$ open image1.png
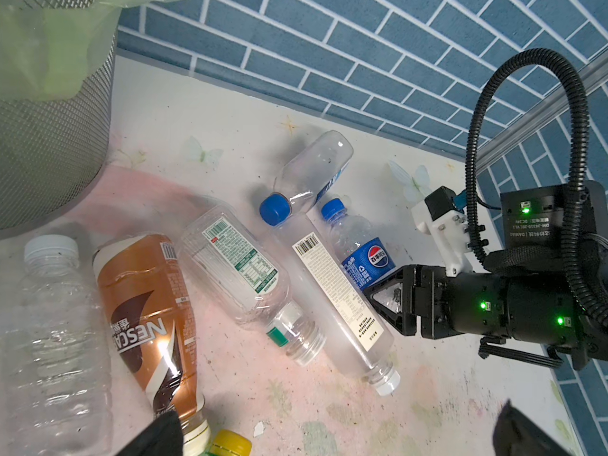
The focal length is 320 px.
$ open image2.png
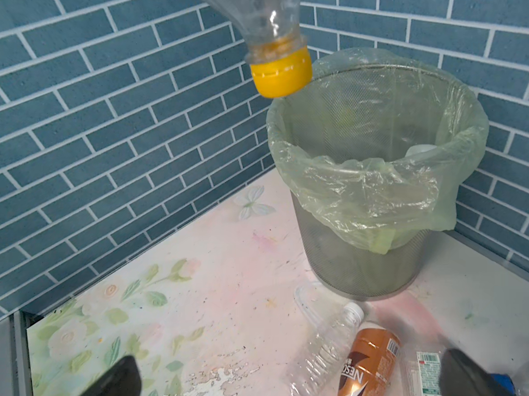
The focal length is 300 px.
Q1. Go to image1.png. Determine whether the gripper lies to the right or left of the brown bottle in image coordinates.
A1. right

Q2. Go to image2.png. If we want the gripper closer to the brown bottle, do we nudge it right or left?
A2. right

